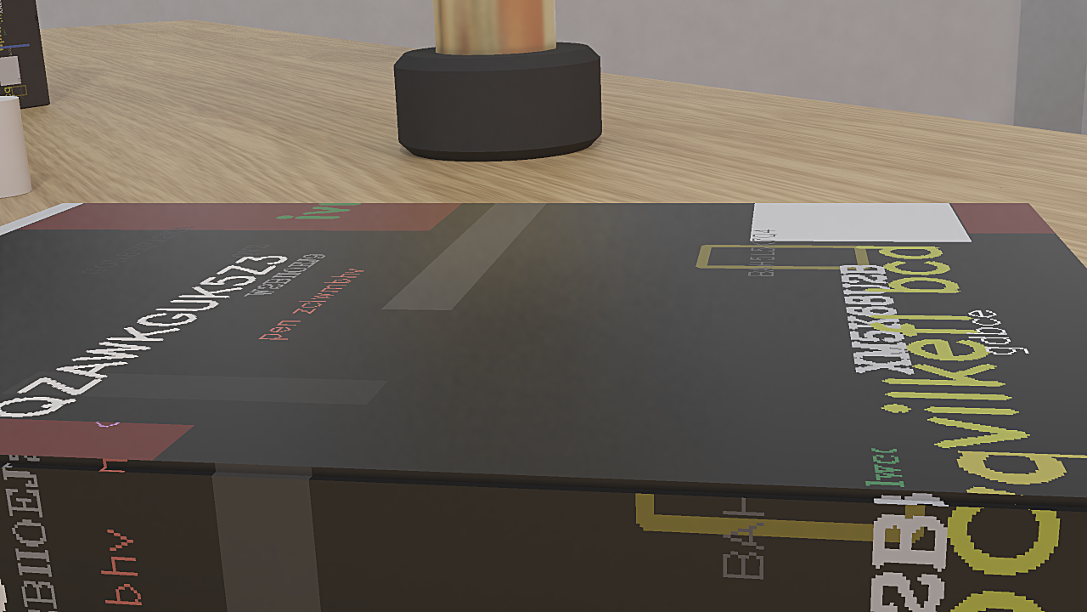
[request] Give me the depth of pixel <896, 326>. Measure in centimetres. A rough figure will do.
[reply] 17 cm
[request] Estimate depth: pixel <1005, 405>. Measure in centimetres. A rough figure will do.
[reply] 14 cm
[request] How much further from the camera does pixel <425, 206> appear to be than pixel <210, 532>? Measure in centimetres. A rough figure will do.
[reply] 13 cm
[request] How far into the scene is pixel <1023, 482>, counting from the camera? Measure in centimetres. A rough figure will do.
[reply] 12 cm
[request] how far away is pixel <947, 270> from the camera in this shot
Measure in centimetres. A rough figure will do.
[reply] 20 cm
